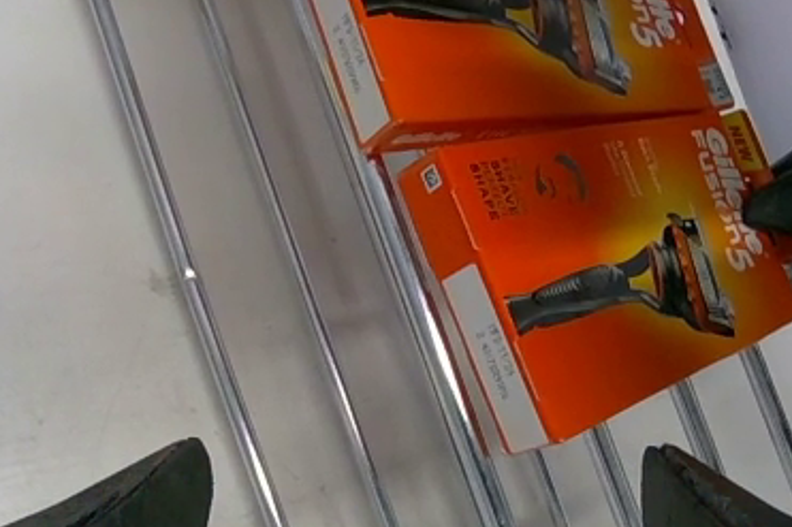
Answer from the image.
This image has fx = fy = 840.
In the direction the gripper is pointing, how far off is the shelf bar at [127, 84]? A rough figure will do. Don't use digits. Three hundred millimetres
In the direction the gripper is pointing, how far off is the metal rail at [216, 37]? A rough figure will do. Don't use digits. Three hundred fifty-nine millimetres
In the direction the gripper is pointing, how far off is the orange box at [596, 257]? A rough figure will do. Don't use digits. One hundred thirty-three millimetres
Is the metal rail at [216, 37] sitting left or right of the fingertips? Left
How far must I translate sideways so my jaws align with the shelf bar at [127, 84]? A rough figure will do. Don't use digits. Left: one hundred seventy millimetres
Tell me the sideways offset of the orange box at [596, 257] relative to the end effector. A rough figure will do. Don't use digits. Right: fifty-two millimetres
